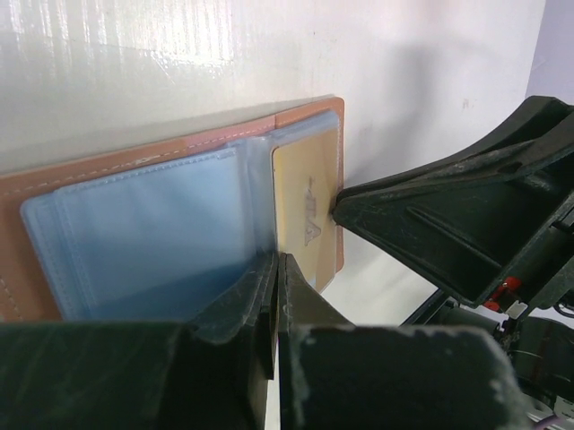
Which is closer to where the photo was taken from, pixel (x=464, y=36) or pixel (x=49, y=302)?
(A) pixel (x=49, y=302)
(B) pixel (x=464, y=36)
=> (A) pixel (x=49, y=302)
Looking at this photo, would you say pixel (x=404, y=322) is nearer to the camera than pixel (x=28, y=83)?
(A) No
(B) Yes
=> (A) No
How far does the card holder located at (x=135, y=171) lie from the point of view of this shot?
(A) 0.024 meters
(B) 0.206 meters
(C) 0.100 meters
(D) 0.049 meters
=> (C) 0.100 meters
